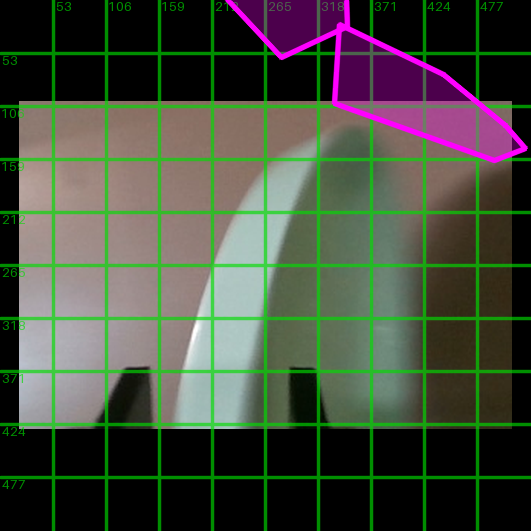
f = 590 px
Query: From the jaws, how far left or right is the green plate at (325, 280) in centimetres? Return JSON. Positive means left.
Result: {"left_cm": -3.7}
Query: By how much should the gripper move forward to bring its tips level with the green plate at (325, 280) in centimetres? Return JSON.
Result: {"value_cm": 5.7}
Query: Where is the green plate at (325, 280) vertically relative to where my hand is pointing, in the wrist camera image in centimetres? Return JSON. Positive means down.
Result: {"down_cm": -1.9}
